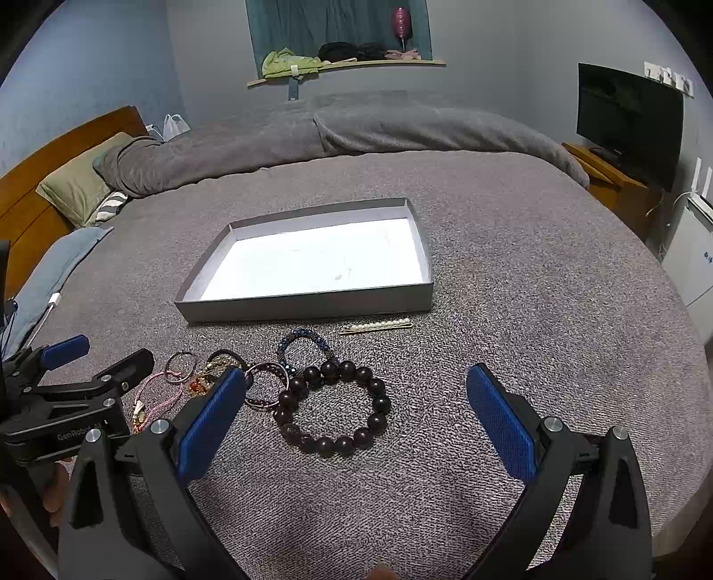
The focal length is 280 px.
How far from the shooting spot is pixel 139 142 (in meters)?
0.901

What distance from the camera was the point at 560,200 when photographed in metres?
0.403

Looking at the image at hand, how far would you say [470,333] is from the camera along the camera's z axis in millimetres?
231

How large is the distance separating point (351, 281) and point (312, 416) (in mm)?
161

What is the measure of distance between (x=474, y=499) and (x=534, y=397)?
9.5 centimetres

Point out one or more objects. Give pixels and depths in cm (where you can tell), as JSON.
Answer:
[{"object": "dark bead bracelet", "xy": [332, 408]}, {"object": "pearl hairpin", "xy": [377, 327], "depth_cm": 25.8}, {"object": "blue bead bracelet", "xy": [305, 346]}]

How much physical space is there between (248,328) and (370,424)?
0.551ft

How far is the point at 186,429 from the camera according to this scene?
0.066 m

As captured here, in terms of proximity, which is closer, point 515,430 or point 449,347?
point 515,430

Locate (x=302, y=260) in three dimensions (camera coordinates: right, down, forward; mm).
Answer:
(-67, -42, 358)

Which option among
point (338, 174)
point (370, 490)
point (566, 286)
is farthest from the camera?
point (338, 174)

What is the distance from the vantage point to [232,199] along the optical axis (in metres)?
0.595

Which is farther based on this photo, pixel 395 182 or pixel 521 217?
pixel 395 182

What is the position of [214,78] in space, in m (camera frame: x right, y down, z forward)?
(-1.190, -1.835, 1.588)

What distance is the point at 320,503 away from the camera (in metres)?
0.152

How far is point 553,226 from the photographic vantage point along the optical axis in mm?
338

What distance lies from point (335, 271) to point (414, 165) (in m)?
0.397

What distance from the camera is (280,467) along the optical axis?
0.172 m
